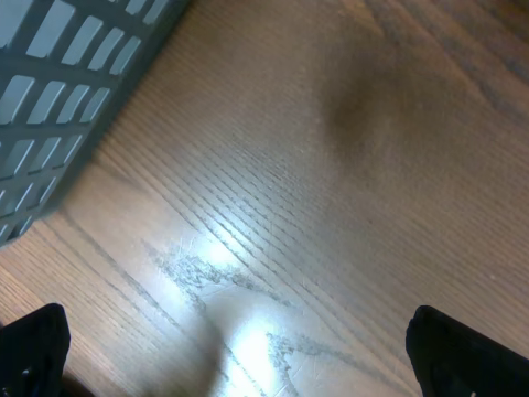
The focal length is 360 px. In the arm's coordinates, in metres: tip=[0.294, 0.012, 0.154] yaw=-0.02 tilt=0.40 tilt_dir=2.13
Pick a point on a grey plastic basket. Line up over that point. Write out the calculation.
Grey plastic basket: pixel (10, 75)
Spot straight below the gripper: (286, 218)
Offset right in the image: about -0.104 m
Offset up in the image: about 0.076 m
Image right, in the arm's axes = (cos(yaw), sin(yaw)) = (cos(-0.02), sin(-0.02)) = (1.000, -0.020)
Image up, in the arm's axes = (-sin(yaw), cos(yaw)) = (0.020, 1.000)
Move = offset right * image right + offset up * image up = -0.104 * (1.000, -0.020) + 0.076 * (0.020, 1.000) = (-0.102, 0.078) m
New position = tip + move = (0.294, 0.012) + (-0.102, 0.078) = (0.192, 0.090) m
Length of the move = sqrt((-0.102)^2 + 0.078^2) = 0.128 m
Lined up before the move (within 0.02 m)? 0.128 >= 0.02, so no
